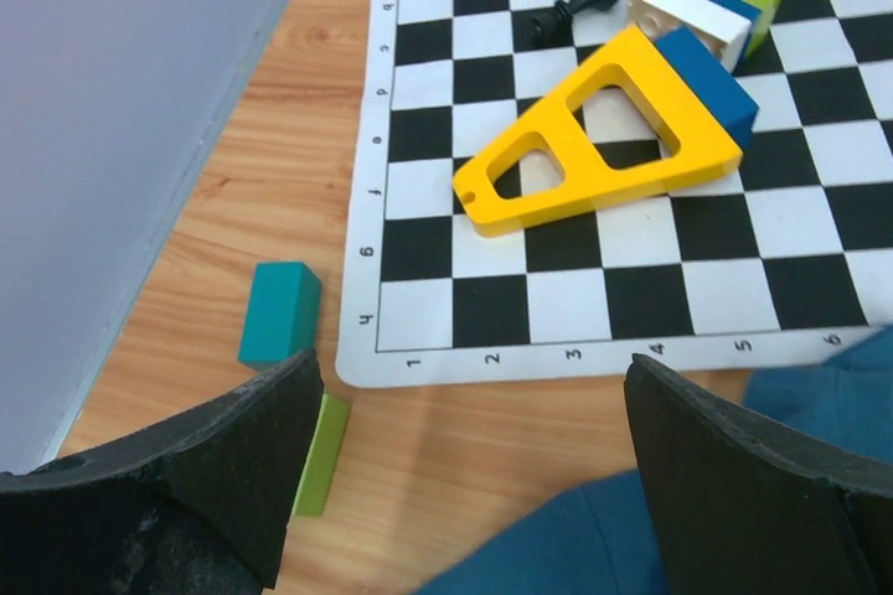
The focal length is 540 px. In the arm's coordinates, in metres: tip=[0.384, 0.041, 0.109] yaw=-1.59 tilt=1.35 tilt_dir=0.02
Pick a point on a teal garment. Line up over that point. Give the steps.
Teal garment: pixel (883, 402)
Spot straight below the gripper: (507, 439)
Error right in the picture ≈ 0.132 m
Error up in the picture ≈ 0.000 m
Picture right, in the arm's axes = (cos(yaw), sin(yaw)) = (cos(-1.59), sin(-1.59)) = (-0.019, -1.000)
Picture up, in the arm's axes = (-sin(yaw), cos(yaw)) = (1.000, -0.019)
Move = error right · picture right + error up · picture up = 0.132 · (-0.019, -1.000) + 0.000 · (1.000, -0.019) = (-0.003, -0.132) m
New position = tip + move = (0.384, 0.041) + (-0.003, -0.132) = (0.381, -0.091) m
Length of the move = √((-0.003)² + (-0.132)²) = 0.132 m
Lined up to begin with (within 0.02 m)? 0.132 ≥ 0.02, so no
